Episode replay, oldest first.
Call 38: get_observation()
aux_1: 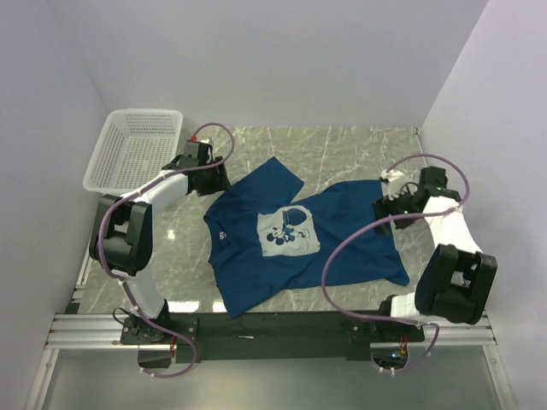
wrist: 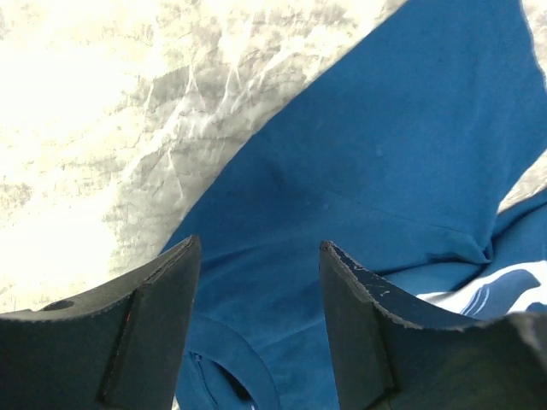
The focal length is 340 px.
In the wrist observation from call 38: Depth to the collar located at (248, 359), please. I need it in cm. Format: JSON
{"answer_cm": 23}

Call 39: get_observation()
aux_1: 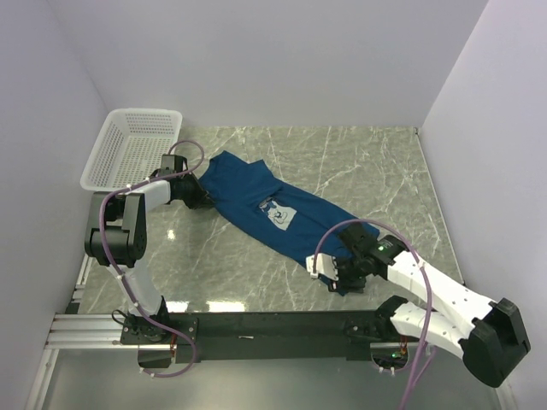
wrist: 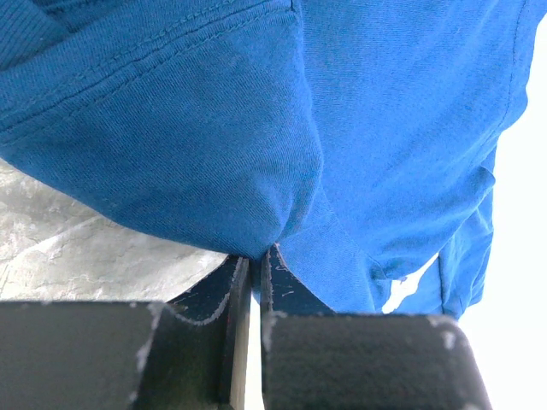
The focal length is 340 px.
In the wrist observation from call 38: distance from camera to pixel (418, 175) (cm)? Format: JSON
{"answer_cm": 24}

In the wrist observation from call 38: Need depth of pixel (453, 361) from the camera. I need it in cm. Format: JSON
{"answer_cm": 5}

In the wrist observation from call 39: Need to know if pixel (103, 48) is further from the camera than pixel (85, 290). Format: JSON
{"answer": false}

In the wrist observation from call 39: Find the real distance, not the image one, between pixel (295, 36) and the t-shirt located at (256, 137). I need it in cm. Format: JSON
{"answer_cm": 4}

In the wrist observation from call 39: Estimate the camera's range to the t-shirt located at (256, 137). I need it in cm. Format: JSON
{"answer_cm": 12}

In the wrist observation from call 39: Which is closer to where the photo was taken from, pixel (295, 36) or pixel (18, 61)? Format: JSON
{"answer": "pixel (18, 61)"}

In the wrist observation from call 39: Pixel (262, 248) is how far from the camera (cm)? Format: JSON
{"answer_cm": 13}

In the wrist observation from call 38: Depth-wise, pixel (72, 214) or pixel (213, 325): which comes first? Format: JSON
{"answer": "pixel (72, 214)"}

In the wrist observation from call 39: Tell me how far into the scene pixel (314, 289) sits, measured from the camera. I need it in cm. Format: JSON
{"answer_cm": 20}

